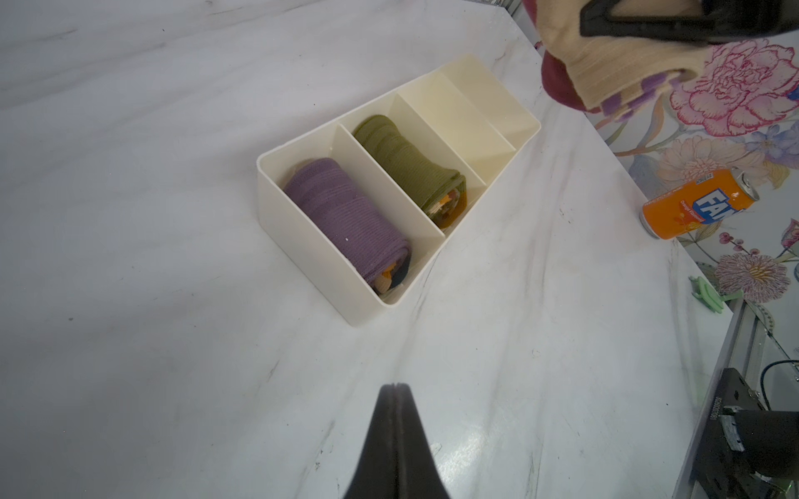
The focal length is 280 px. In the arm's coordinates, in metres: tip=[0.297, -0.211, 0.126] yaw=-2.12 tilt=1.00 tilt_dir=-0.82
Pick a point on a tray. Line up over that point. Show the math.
Tray: pixel (303, 246)
Spot straight below the gripper: (327, 402)
Error right in the image ≈ -0.032 m
Error up in the image ≈ 0.088 m
Image right, in the arm's axes = (cos(yaw), sin(yaw)) = (cos(-2.12), sin(-2.12)) = (-0.522, -0.853)
Image up, in the arm's axes = (-sin(yaw), cos(yaw)) = (0.853, -0.522)
Move = error right * image right + error up * image up = -0.032 * (-0.522, -0.853) + 0.088 * (0.853, -0.522) = (0.092, -0.019) m
Goal = tip + move = (0.297, -0.211) + (0.092, -0.019) = (0.389, -0.230) m
Distance to move = sqrt(0.092^2 + (-0.019)^2) = 0.094 m
Already lined up (within 0.02 m)? 0.094 >= 0.02, so no
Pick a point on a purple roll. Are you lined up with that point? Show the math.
Purple roll: pixel (346, 216)
Spot straight below the gripper: (327, 402)
Error right in the image ≈ -0.008 m (measured parallel to the ground, though from here the point appears right of the landing spot)
Error up in the image ≈ 0.104 m
Image right, in the arm's axes = (cos(yaw), sin(yaw)) = (cos(-2.12), sin(-2.12)) = (-0.522, -0.853)
Image up, in the arm's axes = (-sin(yaw), cos(yaw)) = (0.853, -0.522)
Move = error right * image right + error up * image up = -0.008 * (-0.522, -0.853) + 0.104 * (0.853, -0.522) = (0.093, -0.047) m
Goal = tip + move = (0.297, -0.211) + (0.093, -0.047) = (0.390, -0.258) m
Distance to move = sqrt(0.093^2 + (-0.047)^2) = 0.104 m
Lined up (within 0.02 m)? 0.104 >= 0.02, so no
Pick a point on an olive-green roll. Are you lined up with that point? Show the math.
Olive-green roll: pixel (406, 159)
Spot straight below the gripper: (327, 402)
Error right in the image ≈ 0.035 m
Error up in the image ≈ 0.162 m
Image right, in the arm's axes = (cos(yaw), sin(yaw)) = (cos(-2.12), sin(-2.12)) = (-0.522, -0.853)
Image up, in the arm's axes = (-sin(yaw), cos(yaw)) = (0.853, -0.522)
Move = error right * image right + error up * image up = 0.035 * (-0.522, -0.853) + 0.162 * (0.853, -0.522) = (0.120, -0.114) m
Goal = tip + move = (0.297, -0.211) + (0.120, -0.114) = (0.417, -0.325) m
Distance to move = sqrt(0.120^2 + (-0.114)^2) = 0.166 m
Lined up (within 0.02 m)? 0.166 >= 0.02, so no
